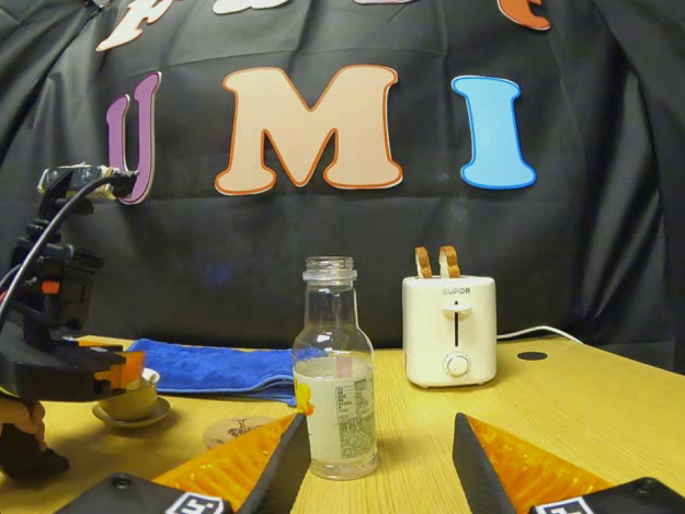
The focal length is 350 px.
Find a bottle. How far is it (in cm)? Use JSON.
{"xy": [331, 351], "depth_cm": 23.9}
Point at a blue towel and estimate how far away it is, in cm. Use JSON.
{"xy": [200, 370], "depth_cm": 42.5}
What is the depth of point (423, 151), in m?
0.674
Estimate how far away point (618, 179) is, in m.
0.689
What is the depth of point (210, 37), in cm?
61.6
